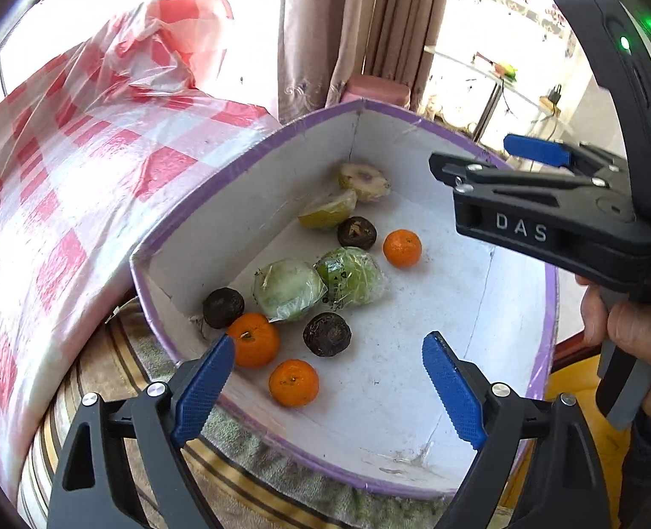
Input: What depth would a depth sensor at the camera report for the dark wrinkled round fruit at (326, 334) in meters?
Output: 0.204m
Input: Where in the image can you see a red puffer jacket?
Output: I don't see the red puffer jacket anywhere in the frame.
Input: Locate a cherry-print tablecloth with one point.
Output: I don't see a cherry-print tablecloth.
